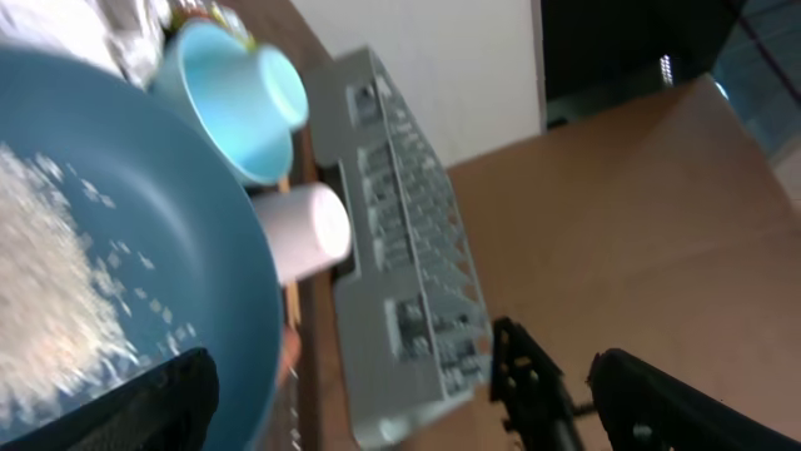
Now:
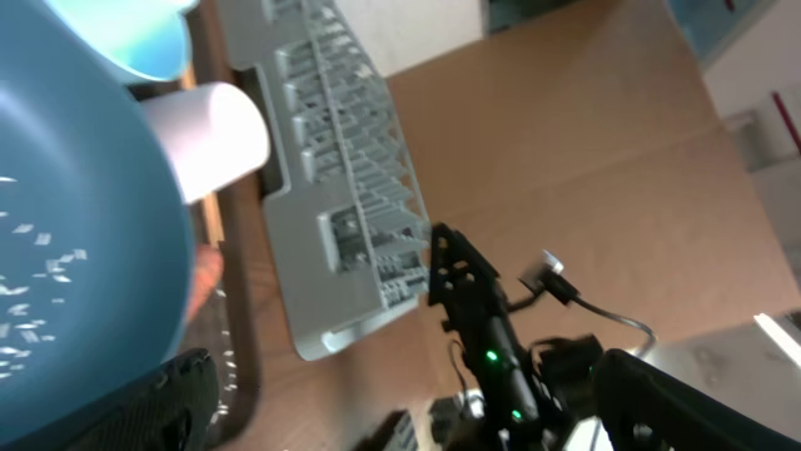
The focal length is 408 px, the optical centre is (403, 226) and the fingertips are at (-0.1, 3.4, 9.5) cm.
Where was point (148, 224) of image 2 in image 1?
[248, 305]
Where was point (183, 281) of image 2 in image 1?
[275, 348]
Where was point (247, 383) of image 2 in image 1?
out of view
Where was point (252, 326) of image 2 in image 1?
[318, 408]
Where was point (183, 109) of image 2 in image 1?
[287, 210]
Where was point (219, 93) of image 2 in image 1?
[318, 195]
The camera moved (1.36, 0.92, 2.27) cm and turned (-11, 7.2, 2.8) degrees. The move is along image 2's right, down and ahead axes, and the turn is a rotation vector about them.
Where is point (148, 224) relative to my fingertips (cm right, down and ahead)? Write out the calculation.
Match in image 1: (248, 305)
Lens distortion: small
With the camera's turn undone = (248, 305) rotated by (11, -7.2, -2.8) degrees = (192, 237)
Parallax in x = 192 - 148 = 44 px
Pixels from centre = 192 - 403 = -211 px
Depth = (focal length × move right - pixels from centre × move ahead) / parallax = (408 × 1.36 - (-211) × 2.27) / 44 = (554.88 - (-478.97)) / 44 = 1033.85 / 44 = 23.5 cm
Right of the camera ≈ -14.9 cm
Down from the camera ≈ -0.1 cm
From the fingertips = (right, down, depth) - fingertips = (-14.9, -0.1, 23.5) - (-0.1, 3.4, 9.5) = (-14.8, -3.5, 14.0) cm
Between the fingers? no
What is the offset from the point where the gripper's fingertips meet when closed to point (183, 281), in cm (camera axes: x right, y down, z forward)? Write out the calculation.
Match in image 1: (275, 348)
Lens distortion: small
With the camera's turn undone = (275, 348) rotated by (11, -7.2, -2.8) degrees = (227, 277)
Parallax in x = 227 - 183 = 44 px
Pixels from centre = 227 - 403 = -176 px
Depth = (focal length × move right - pixels from centre × move ahead) / parallax = (408 × 1.36 - (-176) × 2.27) / 44 = (554.88 - (-399.52)) / 44 = 954.4 / 44 = 21.7 cm
Right of the camera = (x - centre x) × depth / focal length = (183 - 403) × 21.7 / 408 = -11.7 cm
Down from the camera = (y - centre y) × depth / focal length = (281 - 226) × 21.7 / 408 = 2.9 cm
From the fingertips = (right, down, depth) - fingertips = (-11.7, 2.9, 21.7) - (-0.1, 3.4, 9.5) = (-11.6, -0.5, 12.2) cm
Between the fingers? no
